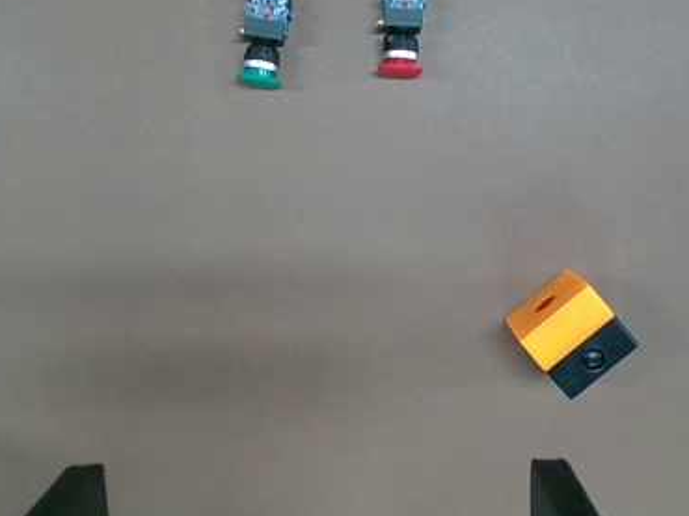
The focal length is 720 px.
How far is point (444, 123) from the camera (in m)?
0.63
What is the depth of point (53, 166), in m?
0.64
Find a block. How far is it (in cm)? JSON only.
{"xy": [568, 328], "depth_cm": 56.9}
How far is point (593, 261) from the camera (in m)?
0.64
